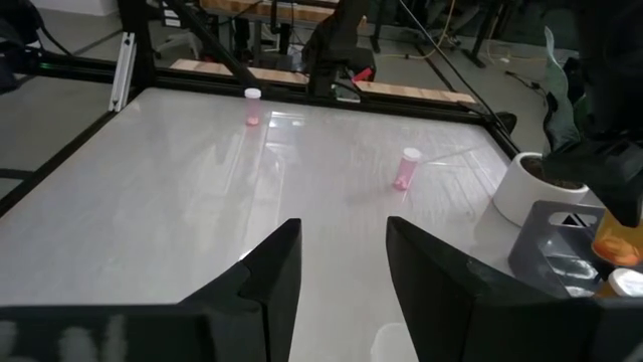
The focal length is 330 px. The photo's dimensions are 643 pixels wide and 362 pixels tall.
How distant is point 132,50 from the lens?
23.39 inches

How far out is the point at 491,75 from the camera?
357.5cm

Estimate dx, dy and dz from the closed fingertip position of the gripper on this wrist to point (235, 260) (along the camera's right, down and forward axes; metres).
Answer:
(-0.101, 0.069, 0.245)

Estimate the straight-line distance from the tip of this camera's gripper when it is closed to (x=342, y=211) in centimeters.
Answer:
32.9

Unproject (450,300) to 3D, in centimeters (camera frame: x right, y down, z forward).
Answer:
(2.7, 2.5, 6.7)

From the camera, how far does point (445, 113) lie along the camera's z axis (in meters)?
0.704

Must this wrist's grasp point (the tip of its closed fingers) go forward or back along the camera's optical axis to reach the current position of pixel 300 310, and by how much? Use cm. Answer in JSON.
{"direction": "forward", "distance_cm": 20.9}

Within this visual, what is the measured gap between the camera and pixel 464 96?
810mm

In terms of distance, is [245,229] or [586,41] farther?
[245,229]

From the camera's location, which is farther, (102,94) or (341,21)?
(102,94)

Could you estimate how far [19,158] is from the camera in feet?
1.478

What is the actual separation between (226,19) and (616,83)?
1.591 m

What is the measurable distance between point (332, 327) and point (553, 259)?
30.1 centimetres

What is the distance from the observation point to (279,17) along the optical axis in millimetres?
1502

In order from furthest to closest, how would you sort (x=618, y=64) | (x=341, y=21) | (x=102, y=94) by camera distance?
(x=102, y=94) → (x=341, y=21) → (x=618, y=64)

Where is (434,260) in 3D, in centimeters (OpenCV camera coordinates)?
(2.6, 1.8, 7.4)

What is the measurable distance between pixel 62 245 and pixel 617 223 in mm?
572

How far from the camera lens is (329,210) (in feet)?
1.430

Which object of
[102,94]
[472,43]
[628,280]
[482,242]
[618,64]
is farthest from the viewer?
[472,43]

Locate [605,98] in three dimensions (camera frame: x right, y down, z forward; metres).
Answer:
(0.231, -0.066, 0.263)

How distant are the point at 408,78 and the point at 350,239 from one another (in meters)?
3.086

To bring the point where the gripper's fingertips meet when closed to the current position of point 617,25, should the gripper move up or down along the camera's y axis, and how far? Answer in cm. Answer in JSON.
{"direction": "up", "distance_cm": 13.1}

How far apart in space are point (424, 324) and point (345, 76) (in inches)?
27.44

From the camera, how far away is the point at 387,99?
73.4 centimetres

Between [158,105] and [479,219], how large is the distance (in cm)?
57.7

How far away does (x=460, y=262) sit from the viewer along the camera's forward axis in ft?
0.240
